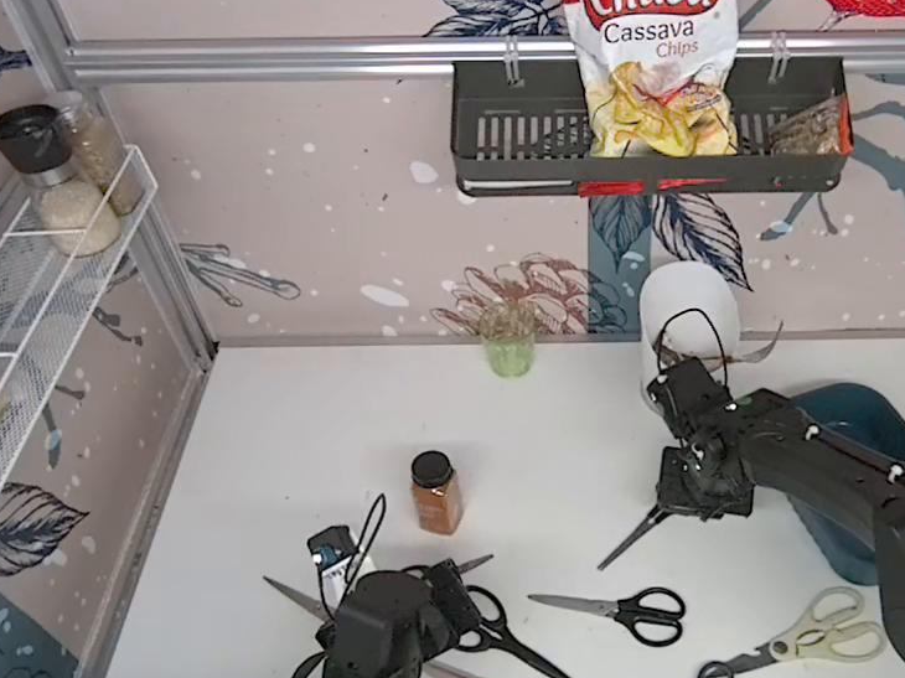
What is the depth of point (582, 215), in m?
1.146
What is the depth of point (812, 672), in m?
0.924
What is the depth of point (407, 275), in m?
1.211
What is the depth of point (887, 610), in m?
0.628
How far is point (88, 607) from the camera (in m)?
1.015
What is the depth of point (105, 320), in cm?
106.6
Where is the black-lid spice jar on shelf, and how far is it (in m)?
(76, 218), 0.841 m
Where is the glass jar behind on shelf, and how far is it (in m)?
(122, 181), 0.882 m
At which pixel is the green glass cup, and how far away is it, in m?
(511, 346), 1.129 m
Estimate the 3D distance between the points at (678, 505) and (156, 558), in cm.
59.8
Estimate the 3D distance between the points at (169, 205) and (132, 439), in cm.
29.6
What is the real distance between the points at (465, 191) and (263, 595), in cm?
49.0
